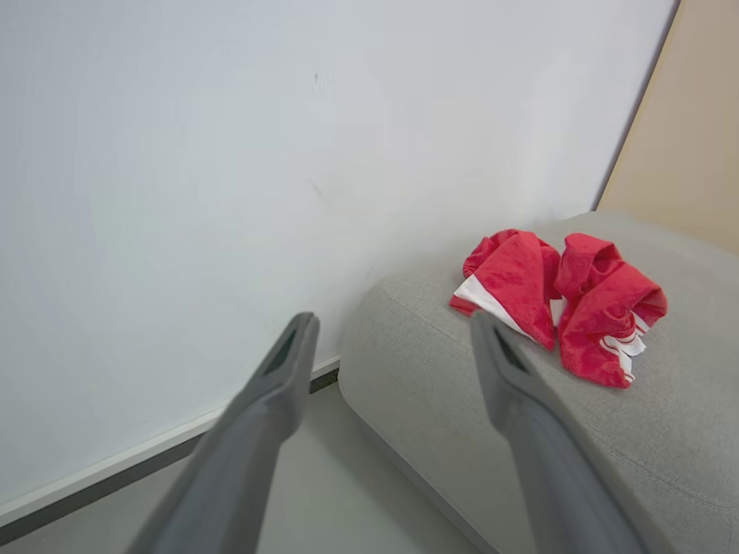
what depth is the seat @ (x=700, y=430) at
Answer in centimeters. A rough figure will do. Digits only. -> 38
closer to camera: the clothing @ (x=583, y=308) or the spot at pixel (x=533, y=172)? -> clothing @ (x=583, y=308)
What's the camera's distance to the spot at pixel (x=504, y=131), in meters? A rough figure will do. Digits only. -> 0.89
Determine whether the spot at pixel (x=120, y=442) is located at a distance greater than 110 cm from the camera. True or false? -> false
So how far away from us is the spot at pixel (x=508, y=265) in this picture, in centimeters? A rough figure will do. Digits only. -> 50
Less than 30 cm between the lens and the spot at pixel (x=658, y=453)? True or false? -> false
